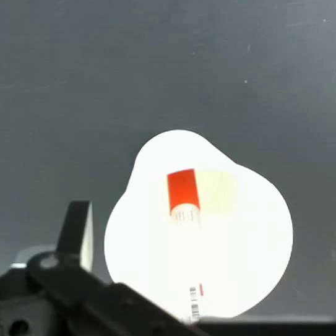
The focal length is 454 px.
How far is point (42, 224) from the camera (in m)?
0.335
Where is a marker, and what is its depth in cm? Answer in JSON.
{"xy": [184, 188], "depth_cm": 27.1}
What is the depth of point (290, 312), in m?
0.361
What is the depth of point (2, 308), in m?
0.109
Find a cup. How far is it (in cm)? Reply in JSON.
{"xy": [247, 248], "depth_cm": 24.9}
